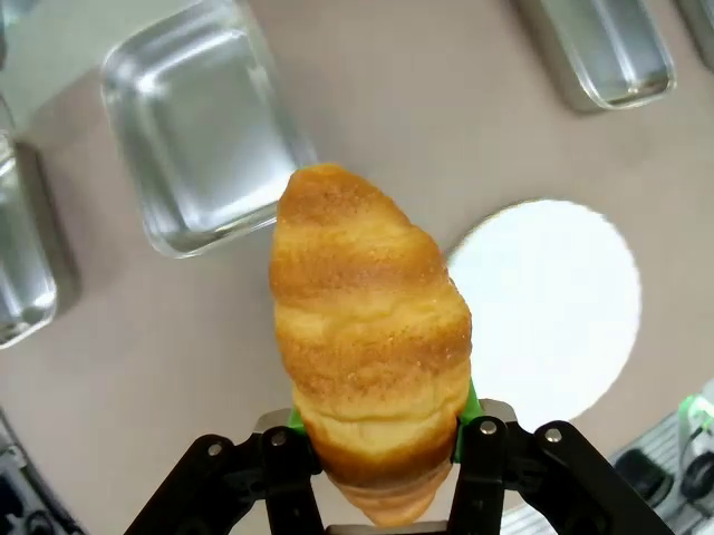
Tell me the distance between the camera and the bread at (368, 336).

9.9 centimetres

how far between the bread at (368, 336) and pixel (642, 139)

40.5 centimetres

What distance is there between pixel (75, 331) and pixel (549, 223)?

45.3 centimetres

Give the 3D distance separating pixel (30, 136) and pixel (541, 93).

49.5 centimetres

